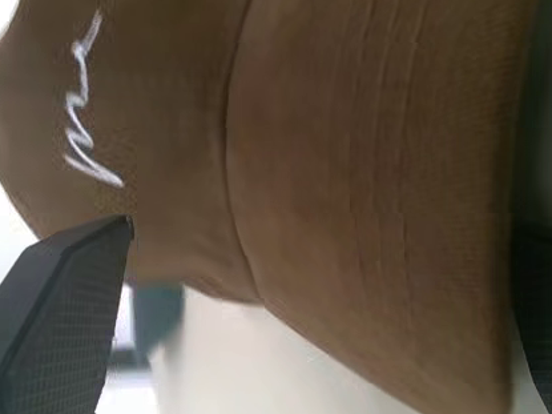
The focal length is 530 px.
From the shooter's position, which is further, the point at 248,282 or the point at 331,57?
the point at 248,282

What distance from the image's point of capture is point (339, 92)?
0.094 metres

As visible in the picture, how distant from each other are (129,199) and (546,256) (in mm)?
112

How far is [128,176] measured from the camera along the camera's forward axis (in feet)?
0.495

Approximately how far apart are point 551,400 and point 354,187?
0.047 metres

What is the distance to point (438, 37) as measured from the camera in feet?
0.254

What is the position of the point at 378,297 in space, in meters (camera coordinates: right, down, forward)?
(0.019, 0.017, 0.100)

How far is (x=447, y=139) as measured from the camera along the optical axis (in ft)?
0.255

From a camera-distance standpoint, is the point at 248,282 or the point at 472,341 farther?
the point at 248,282

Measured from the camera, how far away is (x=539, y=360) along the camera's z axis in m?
0.086

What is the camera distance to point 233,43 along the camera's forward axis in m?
0.127

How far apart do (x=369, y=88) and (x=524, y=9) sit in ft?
0.086

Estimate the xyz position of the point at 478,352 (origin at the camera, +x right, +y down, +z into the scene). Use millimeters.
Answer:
(33, 24, 86)

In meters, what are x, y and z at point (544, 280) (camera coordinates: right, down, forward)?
(0.042, 0.012, 0.083)

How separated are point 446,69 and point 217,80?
67 mm

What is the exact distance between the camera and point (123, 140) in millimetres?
148

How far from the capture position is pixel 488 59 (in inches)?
2.84

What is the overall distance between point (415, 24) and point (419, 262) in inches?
1.50

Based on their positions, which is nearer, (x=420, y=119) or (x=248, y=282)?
(x=420, y=119)

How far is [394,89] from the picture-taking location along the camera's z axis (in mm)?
84

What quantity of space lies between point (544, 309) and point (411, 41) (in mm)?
47
